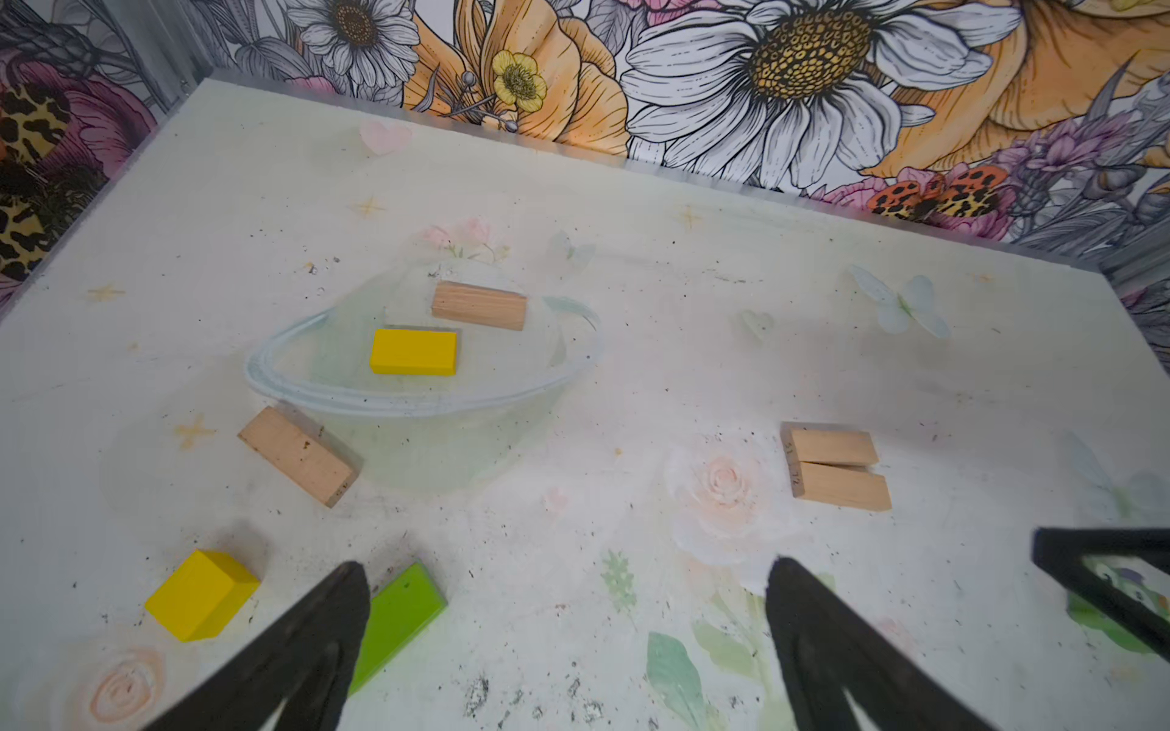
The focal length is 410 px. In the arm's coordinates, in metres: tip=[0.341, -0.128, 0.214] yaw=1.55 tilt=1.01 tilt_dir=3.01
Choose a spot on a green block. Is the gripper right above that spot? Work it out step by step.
Green block: at (399, 616)
Spot straight below the gripper: (512, 604)
Error right in the picture ≈ -0.063 m
Error up in the picture ≈ -0.005 m
Picture right, in the arm's axes = (cos(yaw), sin(yaw)) = (cos(1.55), sin(1.55)) = (0.021, 1.000)
Picture up, in the arm's axes = (-sin(yaw), cos(yaw)) = (-1.000, 0.021)
Move = error right × picture right + error up × picture up = -0.063 × (0.021, 1.000) + (-0.005) × (-1.000, 0.021) = (0.004, -0.063) m
New position = tip + move = (0.341, -0.128) + (0.004, -0.063) = (0.345, -0.191) m
Distance to move = √(0.004² + (-0.063)²) = 0.063 m
Lined up (within 0.02 m)? 0.063 ≥ 0.02, so no
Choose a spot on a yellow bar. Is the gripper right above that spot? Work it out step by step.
Yellow bar: at (413, 352)
Spot straight below the gripper: (512, 604)
Error right in the picture ≈ -0.085 m
Error up in the picture ≈ 0.157 m
Picture right, in the arm's axes = (cos(yaw), sin(yaw)) = (cos(1.55), sin(1.55)) = (0.021, 1.000)
Picture up, in the arm's axes = (-sin(yaw), cos(yaw)) = (-1.000, 0.021)
Move = error right × picture right + error up × picture up = -0.085 × (0.021, 1.000) + 0.157 × (-1.000, 0.021) = (-0.159, -0.082) m
New position = tip + move = (0.341, -0.128) + (-0.159, -0.082) = (0.182, -0.210) m
Distance to move = √((-0.159)² + (-0.082)²) = 0.179 m
Lined up (within 0.02 m)? 0.179 ≥ 0.02, so no
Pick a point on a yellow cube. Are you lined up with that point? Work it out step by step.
Yellow cube: at (198, 594)
Spot straight below the gripper: (512, 604)
Error right in the picture ≈ -0.167 m
Error up in the picture ≈ 0.006 m
Picture right, in the arm's axes = (cos(yaw), sin(yaw)) = (cos(1.55), sin(1.55)) = (0.021, 1.000)
Picture up, in the arm's axes = (-sin(yaw), cos(yaw)) = (-1.000, 0.021)
Move = error right × picture right + error up × picture up = -0.167 × (0.021, 1.000) + 0.006 × (-1.000, 0.021) = (-0.010, -0.167) m
New position = tip + move = (0.341, -0.128) + (-0.010, -0.167) = (0.331, -0.295) m
Distance to move = √((-0.010)² + (-0.167)²) = 0.167 m
Lined up (within 0.02 m)? 0.167 ≥ 0.02, so no
